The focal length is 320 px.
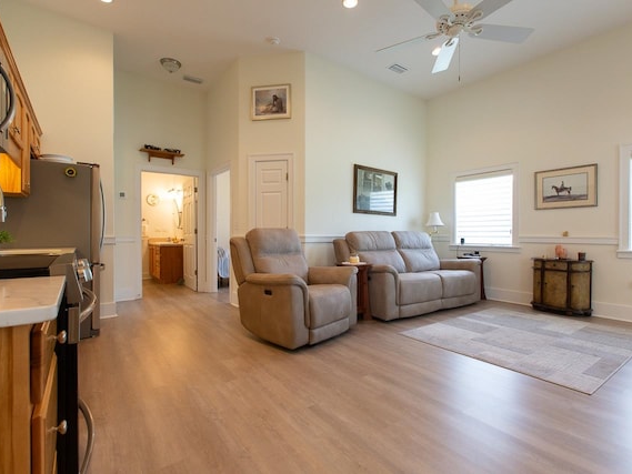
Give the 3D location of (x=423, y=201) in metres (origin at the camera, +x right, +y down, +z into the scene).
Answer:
(2.00, -0.66, 5.97)

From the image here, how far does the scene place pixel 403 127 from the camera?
559cm

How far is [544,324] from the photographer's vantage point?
3.63m

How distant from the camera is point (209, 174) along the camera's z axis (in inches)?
209

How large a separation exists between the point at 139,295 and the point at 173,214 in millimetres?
2908

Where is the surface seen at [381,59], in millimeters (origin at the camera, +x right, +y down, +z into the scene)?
(921, -2516, 4511)

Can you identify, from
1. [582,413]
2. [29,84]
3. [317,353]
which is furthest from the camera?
[29,84]

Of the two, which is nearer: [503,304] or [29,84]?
[29,84]

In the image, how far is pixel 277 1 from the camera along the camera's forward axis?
130 inches

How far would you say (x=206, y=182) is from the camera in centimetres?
540

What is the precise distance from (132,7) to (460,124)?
195 inches

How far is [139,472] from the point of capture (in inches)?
53.2

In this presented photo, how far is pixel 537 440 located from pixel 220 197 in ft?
18.0

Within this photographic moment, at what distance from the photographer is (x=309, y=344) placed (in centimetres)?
287

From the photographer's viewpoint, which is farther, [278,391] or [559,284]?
[559,284]

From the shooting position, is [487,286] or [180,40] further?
[487,286]

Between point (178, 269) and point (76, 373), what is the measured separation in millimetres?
5474

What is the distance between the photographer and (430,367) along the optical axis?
8.07ft

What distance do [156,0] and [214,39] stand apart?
801 millimetres

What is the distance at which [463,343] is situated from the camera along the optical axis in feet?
9.81

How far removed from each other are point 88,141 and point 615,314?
6.57 metres

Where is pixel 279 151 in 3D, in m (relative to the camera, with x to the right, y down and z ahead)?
(-0.51, -1.17, 4.30)

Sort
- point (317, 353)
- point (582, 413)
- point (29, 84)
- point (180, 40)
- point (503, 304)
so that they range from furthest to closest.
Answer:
point (503, 304) → point (180, 40) → point (29, 84) → point (317, 353) → point (582, 413)
